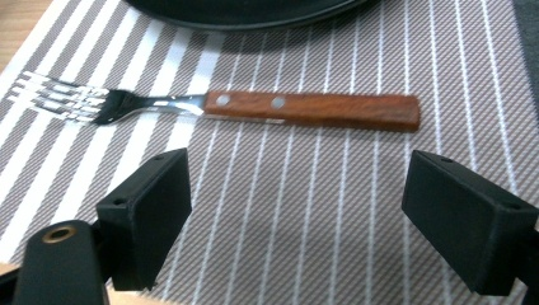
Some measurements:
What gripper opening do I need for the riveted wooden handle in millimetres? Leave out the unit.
14
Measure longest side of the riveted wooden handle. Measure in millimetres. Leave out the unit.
97
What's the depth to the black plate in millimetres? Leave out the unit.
148
